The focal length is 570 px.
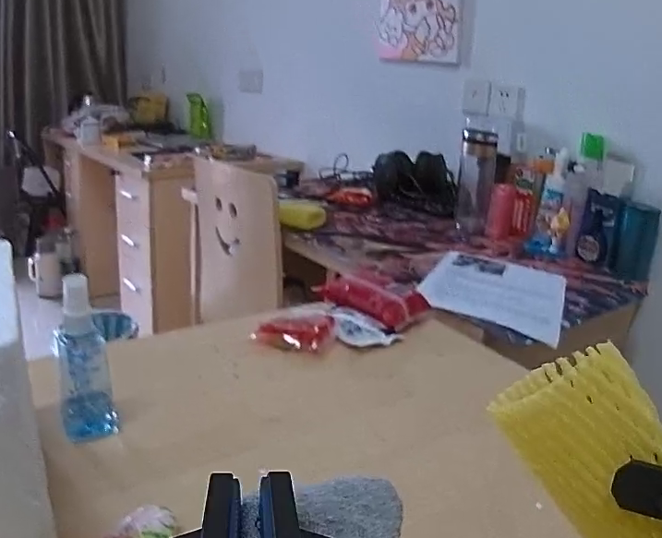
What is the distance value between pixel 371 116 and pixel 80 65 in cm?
241.4

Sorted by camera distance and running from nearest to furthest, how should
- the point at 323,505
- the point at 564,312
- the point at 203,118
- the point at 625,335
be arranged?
the point at 323,505
the point at 564,312
the point at 625,335
the point at 203,118

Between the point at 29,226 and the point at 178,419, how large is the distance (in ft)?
9.395

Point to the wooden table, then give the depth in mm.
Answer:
[336,402], 497 mm

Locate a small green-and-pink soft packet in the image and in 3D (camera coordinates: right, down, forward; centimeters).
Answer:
(138, 536), at (-10.3, 14.5, 27.1)

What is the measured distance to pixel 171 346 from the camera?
0.563 metres

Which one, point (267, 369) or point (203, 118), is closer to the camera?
point (267, 369)

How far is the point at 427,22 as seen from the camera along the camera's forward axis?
1409mm

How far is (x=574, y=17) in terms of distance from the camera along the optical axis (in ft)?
3.545

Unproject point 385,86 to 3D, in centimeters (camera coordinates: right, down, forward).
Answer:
(16.7, -52.8, 158.6)

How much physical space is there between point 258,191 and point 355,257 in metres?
0.231

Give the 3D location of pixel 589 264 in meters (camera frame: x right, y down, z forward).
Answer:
(0.514, -0.022, 1.049)

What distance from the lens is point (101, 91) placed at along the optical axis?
3.281m

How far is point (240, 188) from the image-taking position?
106.3 centimetres

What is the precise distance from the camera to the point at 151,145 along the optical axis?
7.201 ft

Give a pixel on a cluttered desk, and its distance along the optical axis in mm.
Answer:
[521,255], 1039 mm

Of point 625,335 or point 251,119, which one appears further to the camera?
point 251,119

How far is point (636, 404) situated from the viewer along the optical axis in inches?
7.27

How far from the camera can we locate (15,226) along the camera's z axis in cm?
289.3

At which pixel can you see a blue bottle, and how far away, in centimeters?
(84, 375), 38.3 centimeters

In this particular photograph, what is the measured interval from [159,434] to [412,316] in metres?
0.345

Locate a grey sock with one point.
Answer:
[350,532]
